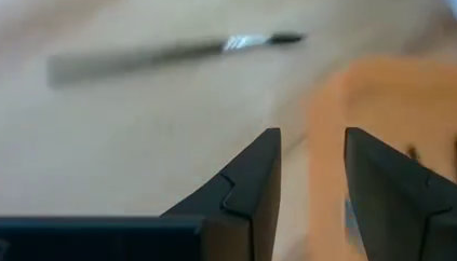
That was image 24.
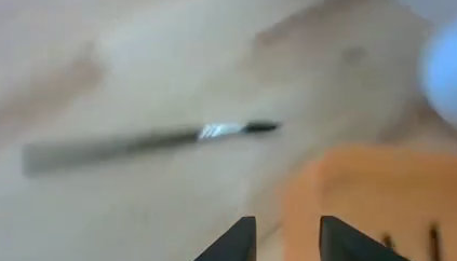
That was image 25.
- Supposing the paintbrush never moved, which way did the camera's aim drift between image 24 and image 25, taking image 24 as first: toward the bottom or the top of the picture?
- The top.
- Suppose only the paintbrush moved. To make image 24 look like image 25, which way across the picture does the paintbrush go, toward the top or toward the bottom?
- Toward the bottom.
